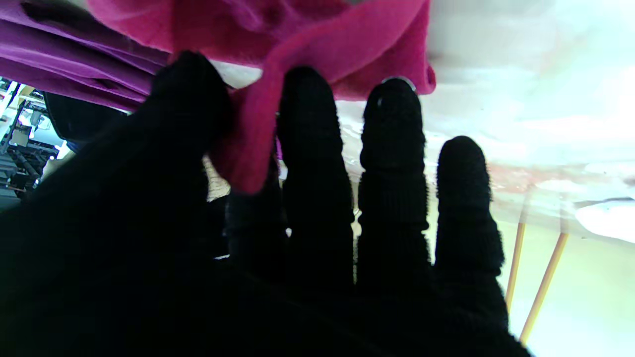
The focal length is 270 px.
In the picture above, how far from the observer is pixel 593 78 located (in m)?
0.08

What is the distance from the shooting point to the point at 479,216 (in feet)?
0.38

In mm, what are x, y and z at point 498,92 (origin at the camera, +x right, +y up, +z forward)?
(70, 32, 106)

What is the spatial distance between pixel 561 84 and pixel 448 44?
4.1 centimetres

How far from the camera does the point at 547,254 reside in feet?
1.61

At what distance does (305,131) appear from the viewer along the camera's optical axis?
0.09 metres

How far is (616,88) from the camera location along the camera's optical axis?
8.4cm

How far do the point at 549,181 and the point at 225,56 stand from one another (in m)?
0.21

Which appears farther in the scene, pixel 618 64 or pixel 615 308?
pixel 615 308

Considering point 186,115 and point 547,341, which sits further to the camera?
point 547,341

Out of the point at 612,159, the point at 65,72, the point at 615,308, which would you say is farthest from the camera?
the point at 615,308

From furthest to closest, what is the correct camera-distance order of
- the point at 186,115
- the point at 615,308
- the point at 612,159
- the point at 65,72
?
1. the point at 615,308
2. the point at 65,72
3. the point at 612,159
4. the point at 186,115

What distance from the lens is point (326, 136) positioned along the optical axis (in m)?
0.09

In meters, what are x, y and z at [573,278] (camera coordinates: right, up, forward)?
(0.439, -0.181, 0.462)

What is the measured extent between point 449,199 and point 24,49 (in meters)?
0.29

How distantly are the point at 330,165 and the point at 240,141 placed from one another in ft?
0.10

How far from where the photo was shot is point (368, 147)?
9.1 centimetres

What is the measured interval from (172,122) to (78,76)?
27.0 cm

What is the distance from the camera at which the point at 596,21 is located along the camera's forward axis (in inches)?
2.58

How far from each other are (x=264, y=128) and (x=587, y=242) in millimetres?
614

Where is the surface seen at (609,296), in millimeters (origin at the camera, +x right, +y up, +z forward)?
(470, -198, 429)

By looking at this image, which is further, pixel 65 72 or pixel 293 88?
pixel 65 72

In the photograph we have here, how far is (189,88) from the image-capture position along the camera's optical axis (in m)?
0.07
